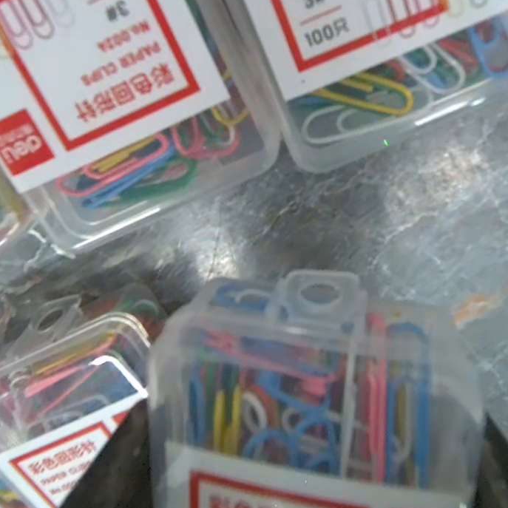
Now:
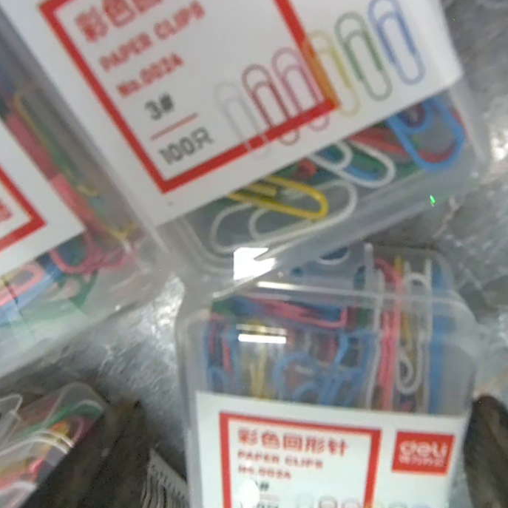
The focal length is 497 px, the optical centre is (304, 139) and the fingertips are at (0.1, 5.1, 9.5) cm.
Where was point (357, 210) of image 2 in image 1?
[429, 111]
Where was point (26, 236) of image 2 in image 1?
[180, 100]
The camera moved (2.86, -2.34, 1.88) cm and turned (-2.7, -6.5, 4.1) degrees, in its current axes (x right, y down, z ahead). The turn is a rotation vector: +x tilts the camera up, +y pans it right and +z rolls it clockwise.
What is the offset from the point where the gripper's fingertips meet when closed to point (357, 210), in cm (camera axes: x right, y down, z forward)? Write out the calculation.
Same point in image 1: (429, 111)
Lens distortion: small
With the camera's turn undone = (429, 111) rotated by (2.7, 6.5, -4.1) degrees = (488, 75)
Parallax in y = 75 - 210 = -135 px
Pixels from centre = 75 - 139 = -64 px
Depth = (focal length × move down - pixels from centre × move ahead) / parallax = (497 × (-2.34) - (-64) × 1.88) / (-135) = (-1162.98 - (-120.32)) / (-135) = -1042.66 / (-135) = 7.7 cm
Right of the camera = (x - centre x) × depth / focal length = (357 - 304) × 7.7 / 497 = 0.8 cm
Down from the camera = (y - centre y) × depth / focal length = (210 - 139) × 7.7 / 497 = 1.1 cm
Offset = (right, down, depth) - fingertips = (0.8, 1.1, 7.7) - (0.1, 5.1, 9.5) = (0.7, -4.0, -1.8) cm
Between the fingers? no
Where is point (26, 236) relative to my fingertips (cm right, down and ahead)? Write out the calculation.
Same point in image 1: (180, 100)
Lens distortion: small
With the camera's turn undone = (180, 100) rotated by (2.7, 6.5, -4.1) degrees = (235, 84)
Parallax in x = 235 - 26 = 209 px
Pixels from centre = 235 - 304 = -69 px
Depth = (focal length × move right - pixels from centre × move ahead) / parallax = (497 × 2.86 - (-69) × 1.88) / 209 = (1421.42 - (-129.72)) / 209 = 1551.14 / 209 = 7.4 cm
Right of the camera = (x - centre x) × depth / focal length = (26 - 304) × 7.4 / 497 = -4.1 cm
Down from the camera = (y - centre y) × depth / focal length = (236 - 139) × 7.4 / 497 = 1.4 cm
Offset = (right, down, depth) - fingertips = (-4.1, 1.4, 7.4) - (0.1, 5.1, 9.5) = (-4.2, -3.7, -2.1) cm
Between the fingers? no
